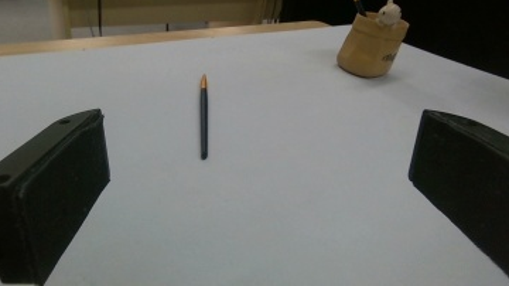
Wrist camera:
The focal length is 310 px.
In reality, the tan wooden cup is 2.7 inches wide.
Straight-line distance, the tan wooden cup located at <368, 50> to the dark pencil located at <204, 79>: 9.4 inches.
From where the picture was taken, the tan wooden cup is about 16.7 inches away.
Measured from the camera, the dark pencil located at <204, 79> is 13.8 inches away.
